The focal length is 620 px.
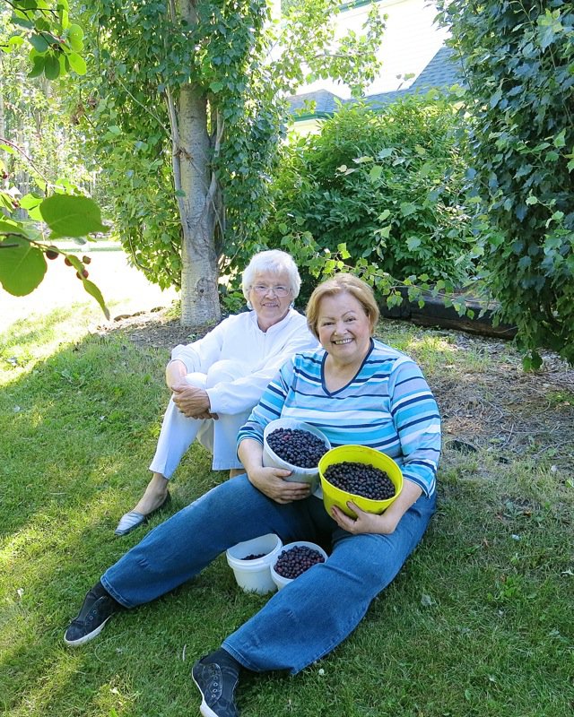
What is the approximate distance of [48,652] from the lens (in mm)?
2100

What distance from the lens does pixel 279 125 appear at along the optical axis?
5223 mm

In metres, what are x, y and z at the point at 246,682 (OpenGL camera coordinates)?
(-0.13, -1.00, -1.92)

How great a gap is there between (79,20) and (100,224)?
16.6ft

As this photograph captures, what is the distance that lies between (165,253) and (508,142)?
344 centimetres

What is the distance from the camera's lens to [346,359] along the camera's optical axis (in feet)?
7.69

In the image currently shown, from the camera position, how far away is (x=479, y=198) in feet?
10.1

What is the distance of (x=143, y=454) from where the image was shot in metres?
3.47

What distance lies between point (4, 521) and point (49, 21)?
2333mm

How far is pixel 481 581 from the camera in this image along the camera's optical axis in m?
2.29

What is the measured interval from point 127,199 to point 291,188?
1643 millimetres

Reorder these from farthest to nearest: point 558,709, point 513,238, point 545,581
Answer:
point 513,238 > point 545,581 > point 558,709

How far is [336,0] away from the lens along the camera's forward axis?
5.75 meters

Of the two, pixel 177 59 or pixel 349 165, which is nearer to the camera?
pixel 177 59

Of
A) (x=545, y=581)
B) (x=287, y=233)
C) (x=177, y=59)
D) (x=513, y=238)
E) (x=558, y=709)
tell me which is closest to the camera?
(x=558, y=709)

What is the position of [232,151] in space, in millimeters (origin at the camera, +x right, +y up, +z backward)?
(-428, 1636, -4871)

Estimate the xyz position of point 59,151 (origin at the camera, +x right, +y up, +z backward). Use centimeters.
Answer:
(-384, 349, -1043)

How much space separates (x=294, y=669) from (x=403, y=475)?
0.71 metres

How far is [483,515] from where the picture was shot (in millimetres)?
2602

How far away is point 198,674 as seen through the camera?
1885 millimetres

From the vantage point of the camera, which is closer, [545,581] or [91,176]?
[545,581]

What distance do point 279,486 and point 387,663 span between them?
66 centimetres

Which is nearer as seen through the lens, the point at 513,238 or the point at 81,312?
the point at 513,238
